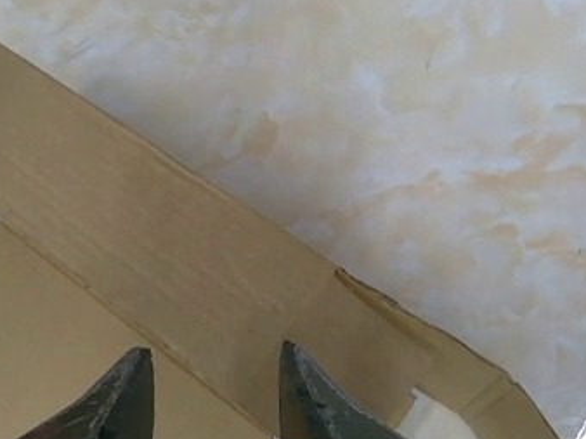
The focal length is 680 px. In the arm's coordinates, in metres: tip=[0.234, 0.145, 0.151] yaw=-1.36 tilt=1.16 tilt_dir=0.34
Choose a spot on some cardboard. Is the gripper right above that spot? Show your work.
Cardboard: pixel (113, 252)
Where the gripper would land: (263, 378)
Error right in the picture ≈ -0.047 m
Error up in the picture ≈ 0.040 m
Picture right, in the arm's axes = (cos(yaw), sin(yaw)) = (cos(-1.36), sin(-1.36)) = (0.209, -0.978)
Picture up, in the arm's axes = (-sin(yaw), cos(yaw)) = (0.978, 0.209)
Move = error right × picture right + error up × picture up = -0.047 × (0.209, -0.978) + 0.040 × (0.978, 0.209) = (0.029, 0.054) m
Goal = tip + move = (0.234, 0.145) + (0.029, 0.054) = (0.263, 0.199) m
Distance to move = √(0.029² + 0.054²) = 0.061 m
Lined up (within 0.02 m)? 0.061 ≥ 0.02, so no
